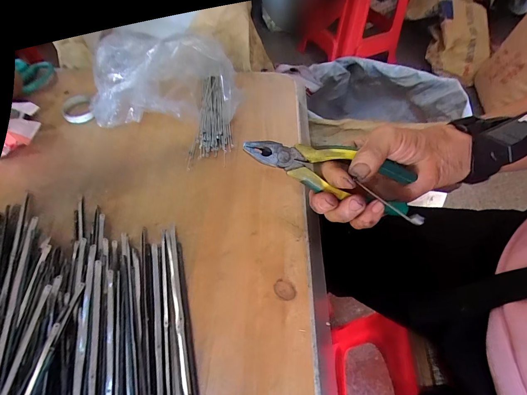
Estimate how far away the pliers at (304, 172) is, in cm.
27.1
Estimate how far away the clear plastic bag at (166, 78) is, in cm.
37.7
